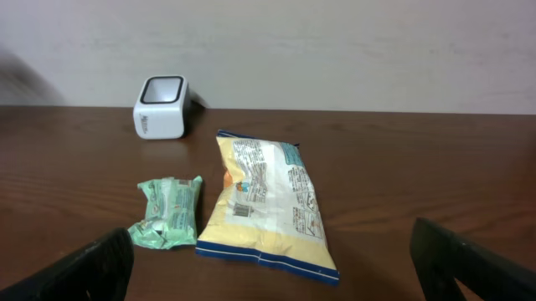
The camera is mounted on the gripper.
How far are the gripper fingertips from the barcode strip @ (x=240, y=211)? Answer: I'd put it at 17.1 cm.
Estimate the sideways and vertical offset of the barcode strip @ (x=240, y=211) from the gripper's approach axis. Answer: Go 2.5 cm to the left and 9.2 cm down.
